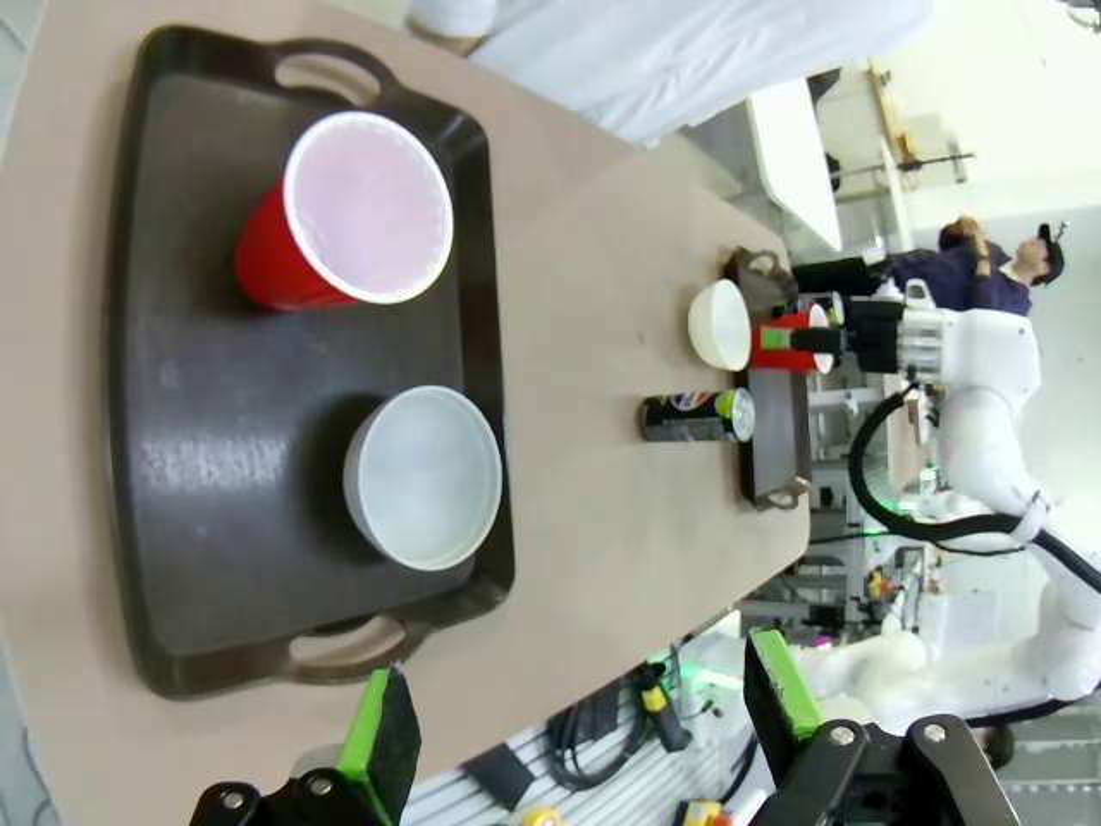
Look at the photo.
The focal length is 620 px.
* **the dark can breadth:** 4.8 cm
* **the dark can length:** 12.2 cm
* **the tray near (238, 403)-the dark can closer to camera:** the tray
